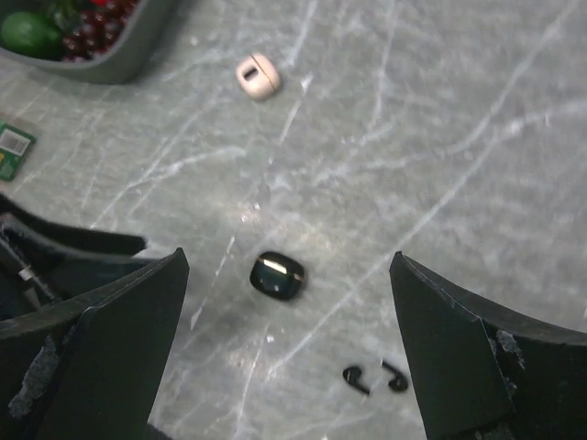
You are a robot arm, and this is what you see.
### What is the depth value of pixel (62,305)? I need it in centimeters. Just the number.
9.1

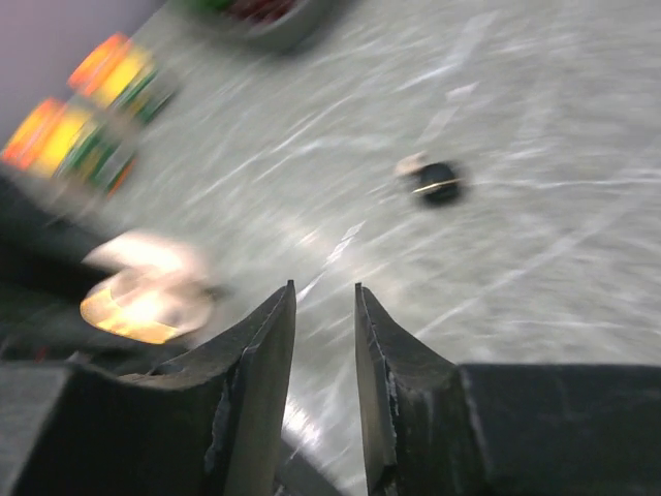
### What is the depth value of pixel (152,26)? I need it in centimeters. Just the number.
64.2

